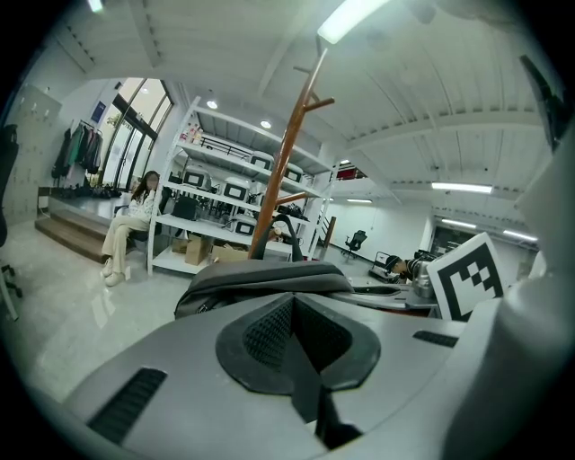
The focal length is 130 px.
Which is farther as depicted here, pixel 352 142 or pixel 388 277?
pixel 388 277

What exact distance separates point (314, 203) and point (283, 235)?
739mm

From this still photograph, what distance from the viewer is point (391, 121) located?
1420 millimetres

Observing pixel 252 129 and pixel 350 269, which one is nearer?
pixel 252 129

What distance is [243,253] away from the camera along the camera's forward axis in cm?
147.6

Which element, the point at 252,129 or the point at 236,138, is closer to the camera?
the point at 252,129

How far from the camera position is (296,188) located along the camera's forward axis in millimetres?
1668

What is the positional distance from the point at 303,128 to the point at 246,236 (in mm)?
2138

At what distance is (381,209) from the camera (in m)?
4.436

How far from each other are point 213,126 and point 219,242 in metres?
1.416

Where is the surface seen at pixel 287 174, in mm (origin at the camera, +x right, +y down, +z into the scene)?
(-34, -667, 1577)

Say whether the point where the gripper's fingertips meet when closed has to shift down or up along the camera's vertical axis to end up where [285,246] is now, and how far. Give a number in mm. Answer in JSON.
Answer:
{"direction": "down", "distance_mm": 175}

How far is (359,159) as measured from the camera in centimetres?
256.2

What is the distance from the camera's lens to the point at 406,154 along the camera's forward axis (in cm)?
191.2

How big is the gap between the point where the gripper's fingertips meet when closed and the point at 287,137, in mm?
333

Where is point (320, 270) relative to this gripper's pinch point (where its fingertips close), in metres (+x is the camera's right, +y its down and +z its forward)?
(0.029, -0.003, 0.049)

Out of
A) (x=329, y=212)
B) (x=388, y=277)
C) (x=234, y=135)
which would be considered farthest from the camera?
(x=329, y=212)

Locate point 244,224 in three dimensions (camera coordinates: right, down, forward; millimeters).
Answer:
(-528, -63, 1543)

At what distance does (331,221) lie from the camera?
16.283ft

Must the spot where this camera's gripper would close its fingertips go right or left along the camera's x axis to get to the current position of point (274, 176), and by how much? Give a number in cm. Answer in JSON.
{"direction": "left", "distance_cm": 4.4}

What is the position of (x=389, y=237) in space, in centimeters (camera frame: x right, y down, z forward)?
(338.3, 27.6, 400.5)

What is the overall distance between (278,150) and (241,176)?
0.625 meters

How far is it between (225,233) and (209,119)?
4.263 ft

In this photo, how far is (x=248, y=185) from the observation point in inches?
55.73

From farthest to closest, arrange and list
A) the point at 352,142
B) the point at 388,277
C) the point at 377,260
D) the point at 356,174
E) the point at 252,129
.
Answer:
the point at 356,174 > the point at 377,260 > the point at 388,277 > the point at 352,142 > the point at 252,129

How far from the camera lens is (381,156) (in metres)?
2.371

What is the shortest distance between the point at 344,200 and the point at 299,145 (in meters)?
4.228
